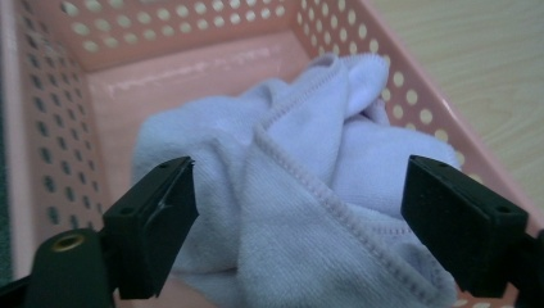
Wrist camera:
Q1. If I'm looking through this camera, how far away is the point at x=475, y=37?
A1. That's 32.0 centimetres.

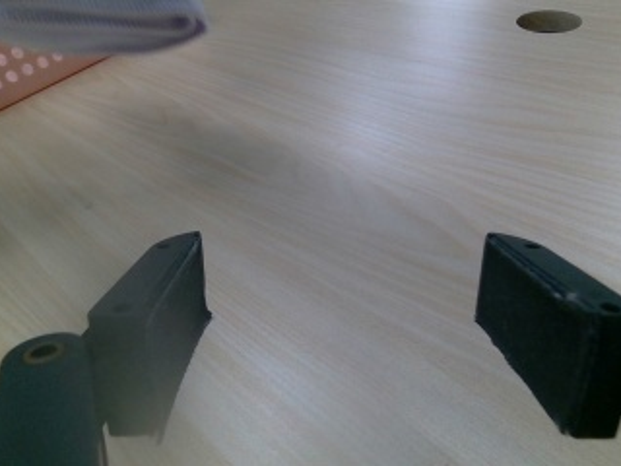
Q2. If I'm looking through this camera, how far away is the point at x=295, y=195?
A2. That's 24.2 centimetres.

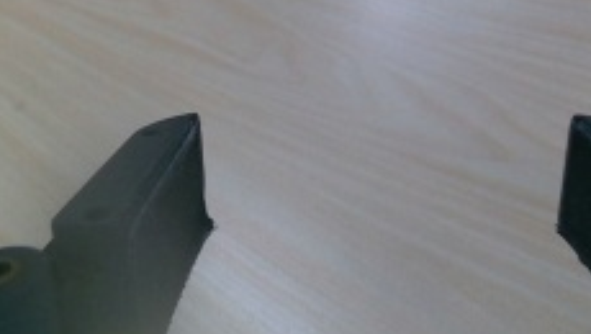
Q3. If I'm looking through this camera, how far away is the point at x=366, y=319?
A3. That's 17.2 centimetres.

